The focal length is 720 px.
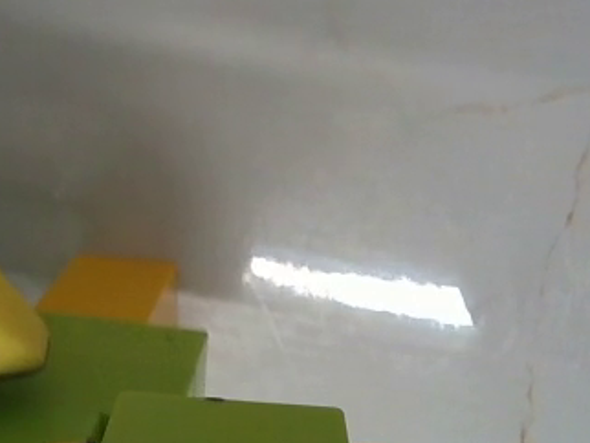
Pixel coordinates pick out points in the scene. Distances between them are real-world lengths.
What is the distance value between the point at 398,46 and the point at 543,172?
52 mm

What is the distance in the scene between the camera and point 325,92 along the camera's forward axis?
0.193 m

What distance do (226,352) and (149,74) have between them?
9.0 cm

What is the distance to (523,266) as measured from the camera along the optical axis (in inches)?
8.24

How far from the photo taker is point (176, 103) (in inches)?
7.71

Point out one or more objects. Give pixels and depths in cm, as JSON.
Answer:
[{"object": "orange brick", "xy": [109, 288], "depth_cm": 19.8}]

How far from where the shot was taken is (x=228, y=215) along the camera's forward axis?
20.8cm

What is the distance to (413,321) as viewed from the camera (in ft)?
0.715

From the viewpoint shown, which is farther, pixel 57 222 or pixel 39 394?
pixel 57 222

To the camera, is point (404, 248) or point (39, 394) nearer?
point (39, 394)

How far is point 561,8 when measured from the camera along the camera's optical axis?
183mm

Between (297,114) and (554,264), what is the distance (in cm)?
8.3

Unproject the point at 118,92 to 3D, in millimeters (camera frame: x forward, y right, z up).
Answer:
(195, -49, 36)

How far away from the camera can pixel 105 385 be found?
0.149m

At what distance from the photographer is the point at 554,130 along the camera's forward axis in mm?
194

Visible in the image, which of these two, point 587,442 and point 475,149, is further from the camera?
point 587,442

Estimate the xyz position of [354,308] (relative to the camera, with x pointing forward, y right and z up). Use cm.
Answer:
(21.7, 1.7, -2.6)
